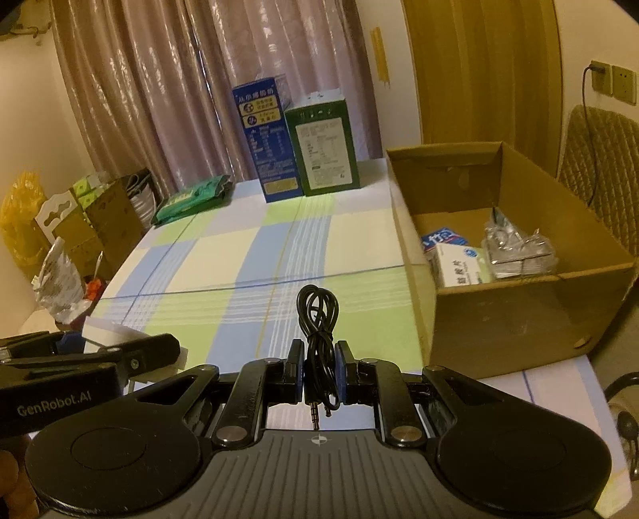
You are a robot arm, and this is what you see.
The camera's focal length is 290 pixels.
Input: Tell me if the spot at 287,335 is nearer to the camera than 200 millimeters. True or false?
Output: false
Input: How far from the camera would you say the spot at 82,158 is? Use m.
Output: about 1.449 meters
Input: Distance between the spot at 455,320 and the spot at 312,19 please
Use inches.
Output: about 61.2 inches
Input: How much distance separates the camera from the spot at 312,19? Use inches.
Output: about 41.8 inches
